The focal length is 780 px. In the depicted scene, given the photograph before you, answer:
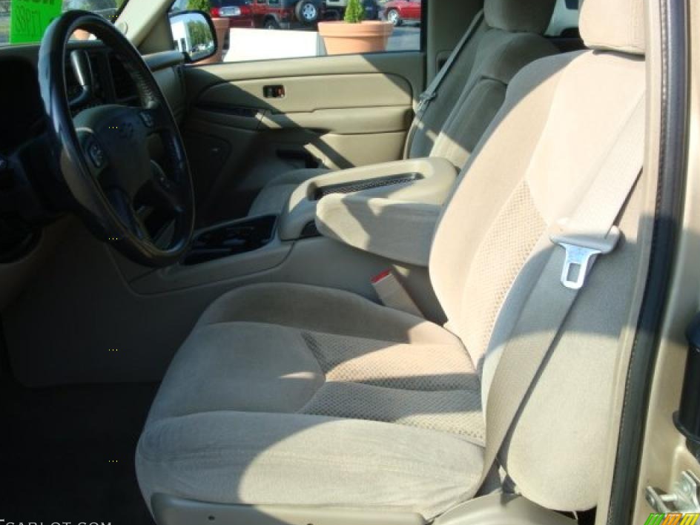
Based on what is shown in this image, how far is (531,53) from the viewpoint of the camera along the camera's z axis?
2155 millimetres

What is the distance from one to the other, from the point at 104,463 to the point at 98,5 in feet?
4.45

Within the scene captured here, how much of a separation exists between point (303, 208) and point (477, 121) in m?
0.62

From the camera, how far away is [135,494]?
1.85 metres

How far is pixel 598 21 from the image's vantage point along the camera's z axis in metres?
1.12

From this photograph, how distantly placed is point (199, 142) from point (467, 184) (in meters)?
1.80

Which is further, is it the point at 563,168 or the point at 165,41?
the point at 165,41

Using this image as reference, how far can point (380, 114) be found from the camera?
3076 mm

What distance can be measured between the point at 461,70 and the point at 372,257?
1.09 meters

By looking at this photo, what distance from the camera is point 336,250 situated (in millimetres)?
1825

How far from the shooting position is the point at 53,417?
6.60 feet

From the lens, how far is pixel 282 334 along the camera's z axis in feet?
5.18

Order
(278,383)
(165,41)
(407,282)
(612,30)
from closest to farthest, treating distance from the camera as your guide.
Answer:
1. (612,30)
2. (278,383)
3. (407,282)
4. (165,41)

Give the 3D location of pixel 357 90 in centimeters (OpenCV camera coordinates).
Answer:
(3, -67, 308)

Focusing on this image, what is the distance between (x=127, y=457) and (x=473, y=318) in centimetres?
103

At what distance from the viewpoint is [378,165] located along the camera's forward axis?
7.39 feet

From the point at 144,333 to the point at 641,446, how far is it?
1.28 metres

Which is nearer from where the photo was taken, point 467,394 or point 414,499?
point 414,499

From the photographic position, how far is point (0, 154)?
1376 millimetres

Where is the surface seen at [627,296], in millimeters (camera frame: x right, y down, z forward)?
(349, 42, 991)

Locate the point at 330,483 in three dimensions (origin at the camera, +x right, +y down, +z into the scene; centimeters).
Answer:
(-3, 32, 113)

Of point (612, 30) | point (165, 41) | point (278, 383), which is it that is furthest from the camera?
point (165, 41)

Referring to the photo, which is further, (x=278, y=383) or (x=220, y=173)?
(x=220, y=173)
